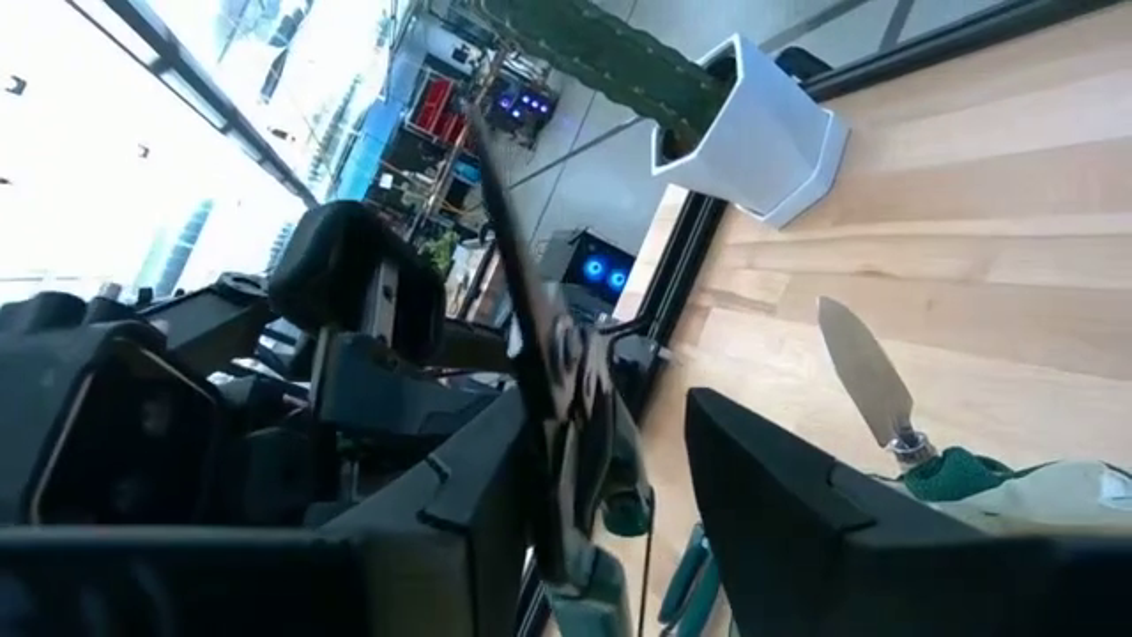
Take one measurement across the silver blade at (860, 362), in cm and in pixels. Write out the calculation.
Actual size ≈ 7.2 cm
Edges: (821, 297), (905, 437)
Size in pixels = sqrt((905 - 821)^2 + (437 - 297)^2) = 163 px
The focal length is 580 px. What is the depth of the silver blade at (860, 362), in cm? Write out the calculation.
Distance from the camera = focal length * actual size / size in pixels = 580 * 7.2 / 163 = 25.6 cm
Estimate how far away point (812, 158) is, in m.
0.525
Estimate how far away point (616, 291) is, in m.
2.447
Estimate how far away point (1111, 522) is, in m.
0.160
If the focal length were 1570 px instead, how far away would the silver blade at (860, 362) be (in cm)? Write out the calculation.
Distance from the camera = focal length * actual size / size in pixels = 1570 * 7.2 / 163 = 69.3 cm
